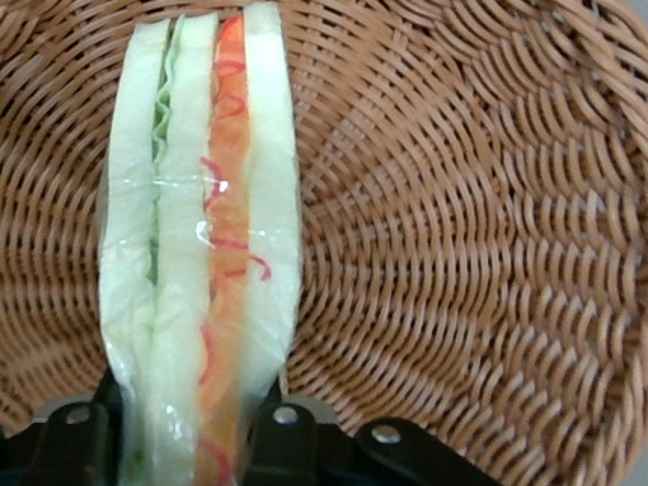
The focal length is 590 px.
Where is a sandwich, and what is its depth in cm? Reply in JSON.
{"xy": [201, 264], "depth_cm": 13.6}
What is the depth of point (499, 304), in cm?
23.1
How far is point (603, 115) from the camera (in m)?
0.176
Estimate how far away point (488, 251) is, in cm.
22.5
